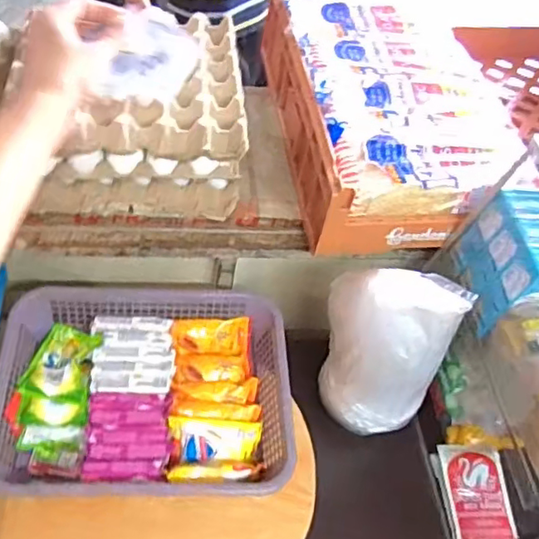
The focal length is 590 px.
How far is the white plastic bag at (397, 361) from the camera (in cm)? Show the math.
Endpoints: (392, 268), (392, 431)
Actual span ≈ 18.9 cm
Apparent span = 431 − 268 = 163 px
Distance from the camera = focal length × actual span ÷ apparent span = 590 × 18.9 ÷ 163 = 68.4 cm
